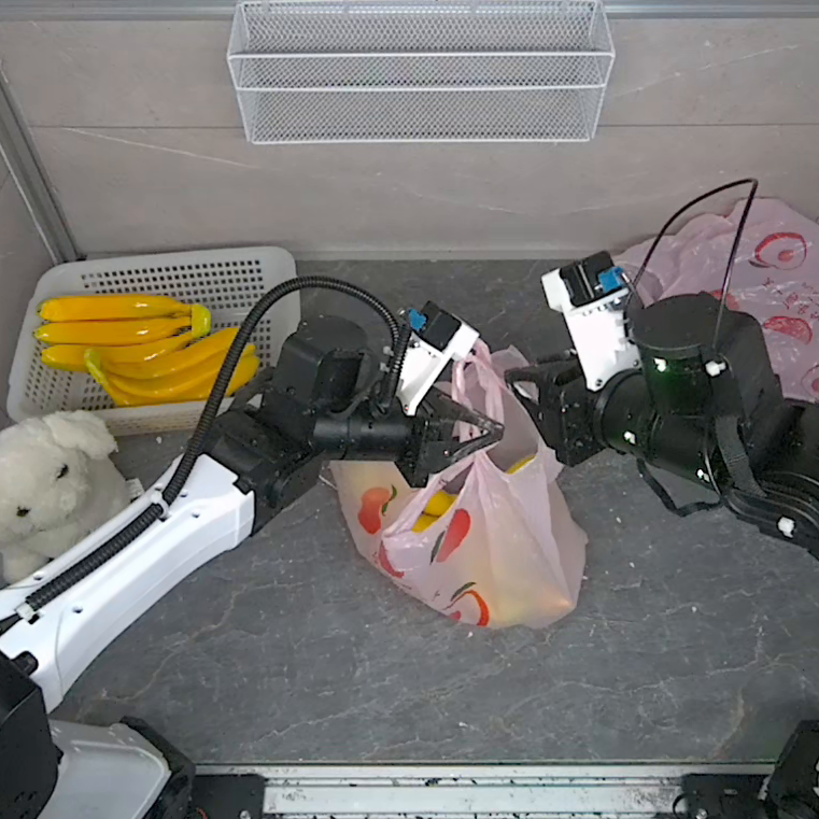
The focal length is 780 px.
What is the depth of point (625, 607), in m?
0.887
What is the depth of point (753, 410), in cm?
46.1
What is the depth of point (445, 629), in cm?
86.7
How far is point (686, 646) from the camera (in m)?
0.859
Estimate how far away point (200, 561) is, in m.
0.535
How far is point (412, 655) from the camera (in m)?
0.853
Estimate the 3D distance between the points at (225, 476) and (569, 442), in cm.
24.6
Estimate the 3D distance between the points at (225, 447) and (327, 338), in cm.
11.0
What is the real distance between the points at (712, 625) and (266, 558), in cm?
51.1
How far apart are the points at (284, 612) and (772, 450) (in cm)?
59.2
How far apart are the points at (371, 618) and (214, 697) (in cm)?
18.3
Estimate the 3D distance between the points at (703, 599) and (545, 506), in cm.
29.6
